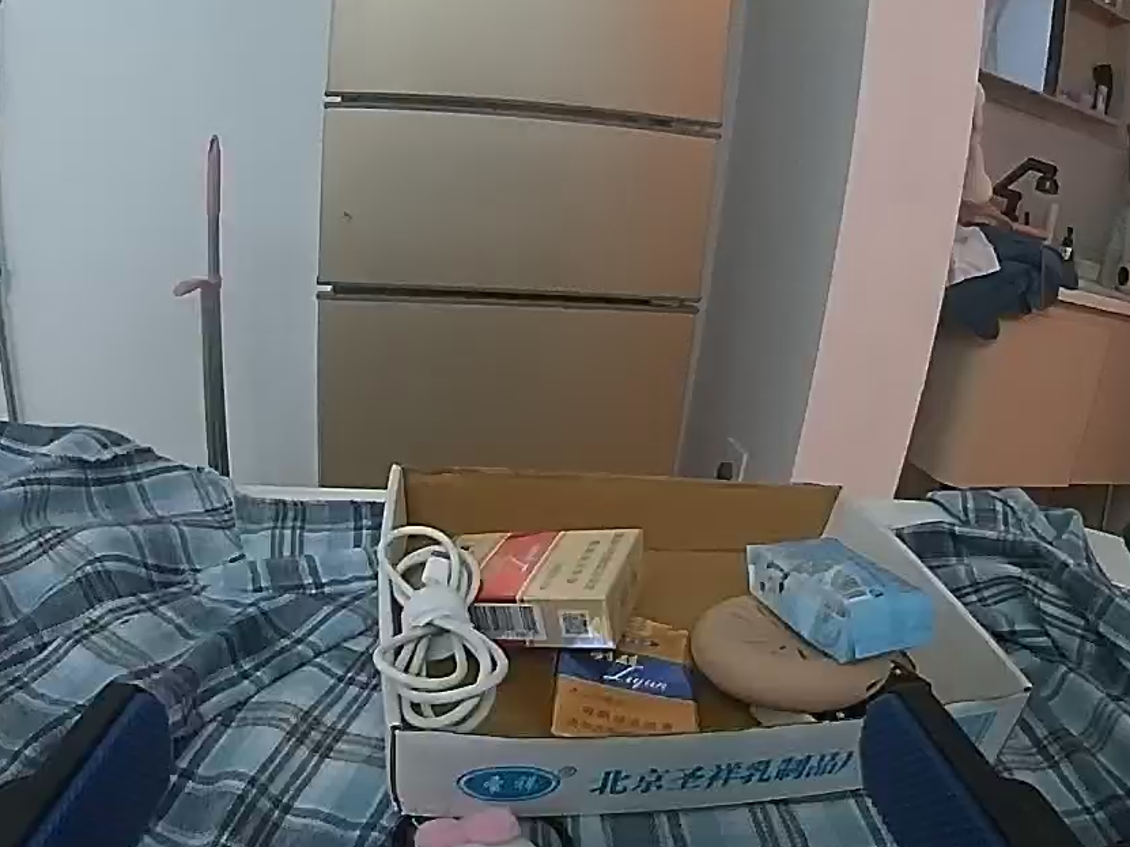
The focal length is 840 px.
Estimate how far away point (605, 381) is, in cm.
115.8
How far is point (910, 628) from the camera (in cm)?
27.9
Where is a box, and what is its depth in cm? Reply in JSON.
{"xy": [552, 588], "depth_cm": 30.7}
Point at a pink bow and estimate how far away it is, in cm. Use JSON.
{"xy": [491, 827], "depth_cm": 22.1}
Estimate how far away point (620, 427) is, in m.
1.19
